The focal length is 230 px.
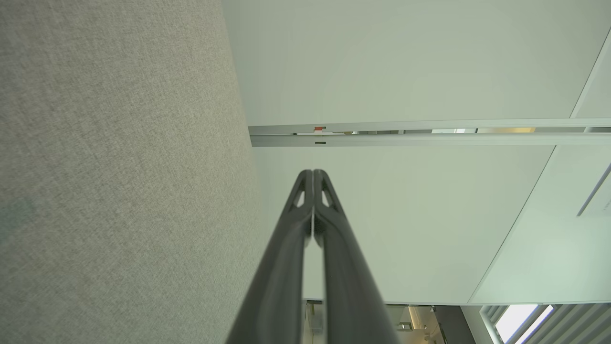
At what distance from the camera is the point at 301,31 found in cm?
59.6

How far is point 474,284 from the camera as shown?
43.16 inches

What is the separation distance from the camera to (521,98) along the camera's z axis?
0.635 metres

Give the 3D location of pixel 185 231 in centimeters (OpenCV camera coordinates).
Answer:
(-12.4, 7.0, 23.5)

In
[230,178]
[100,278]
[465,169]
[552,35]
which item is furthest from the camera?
[465,169]

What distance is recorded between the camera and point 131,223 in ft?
0.567

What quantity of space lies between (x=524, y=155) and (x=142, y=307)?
3.318 feet

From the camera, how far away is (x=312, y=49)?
0.617 metres

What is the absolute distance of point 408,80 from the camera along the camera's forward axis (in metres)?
0.648

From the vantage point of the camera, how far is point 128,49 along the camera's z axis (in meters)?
0.171

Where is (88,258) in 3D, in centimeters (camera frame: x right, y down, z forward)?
(-14.0, 6.1, 14.1)

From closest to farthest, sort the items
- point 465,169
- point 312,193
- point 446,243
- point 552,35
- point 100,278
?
point 312,193
point 100,278
point 552,35
point 465,169
point 446,243

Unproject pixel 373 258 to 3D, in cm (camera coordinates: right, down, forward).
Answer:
(30.0, 42.8, 103.5)

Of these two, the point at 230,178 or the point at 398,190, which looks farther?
the point at 398,190

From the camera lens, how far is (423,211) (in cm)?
88.5

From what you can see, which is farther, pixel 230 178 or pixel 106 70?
pixel 230 178

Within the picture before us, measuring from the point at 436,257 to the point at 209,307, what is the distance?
3.402 feet

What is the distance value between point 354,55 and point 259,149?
0.408m

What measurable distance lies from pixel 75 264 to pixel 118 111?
10.4cm

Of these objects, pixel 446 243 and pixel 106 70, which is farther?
pixel 446 243

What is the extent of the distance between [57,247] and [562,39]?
0.965 metres

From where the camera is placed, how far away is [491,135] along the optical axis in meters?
0.705

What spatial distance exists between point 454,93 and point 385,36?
10.16 inches
